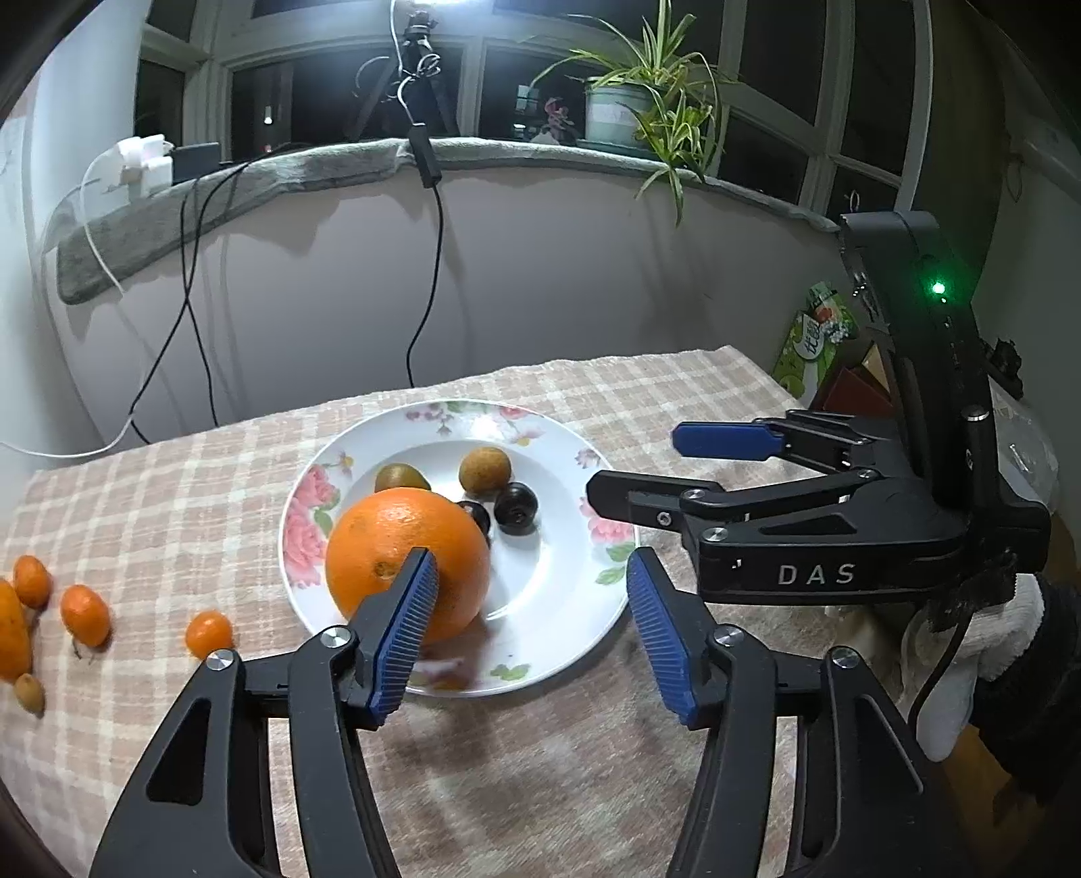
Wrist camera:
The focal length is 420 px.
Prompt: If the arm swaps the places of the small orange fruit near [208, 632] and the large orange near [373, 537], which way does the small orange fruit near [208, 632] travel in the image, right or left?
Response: right

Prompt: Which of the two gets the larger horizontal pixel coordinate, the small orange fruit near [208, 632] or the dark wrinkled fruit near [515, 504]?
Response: the dark wrinkled fruit

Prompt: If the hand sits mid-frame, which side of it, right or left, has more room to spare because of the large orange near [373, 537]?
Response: right

